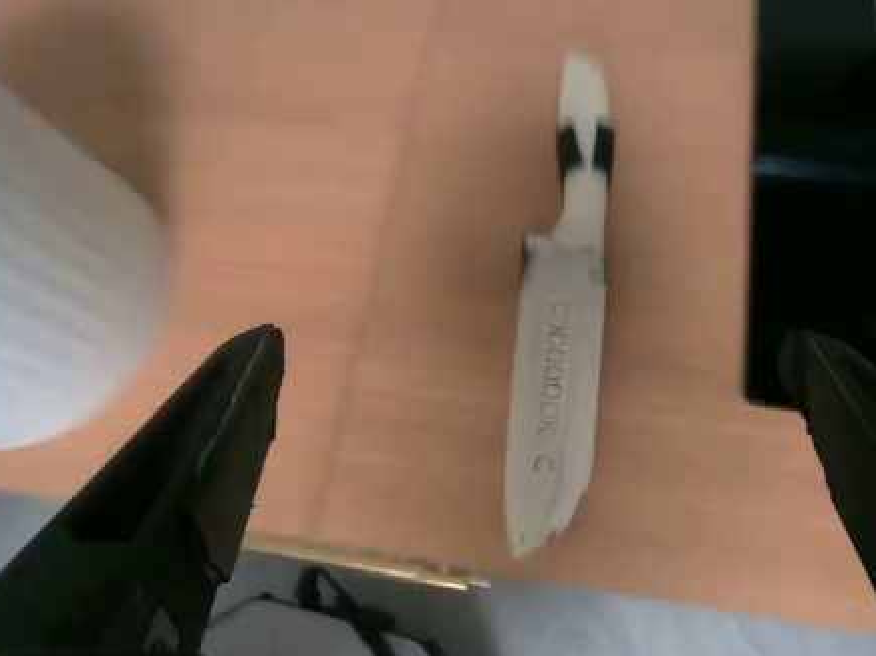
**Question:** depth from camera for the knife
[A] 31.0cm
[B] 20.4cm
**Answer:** [A]

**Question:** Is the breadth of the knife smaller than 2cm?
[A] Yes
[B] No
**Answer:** [B]

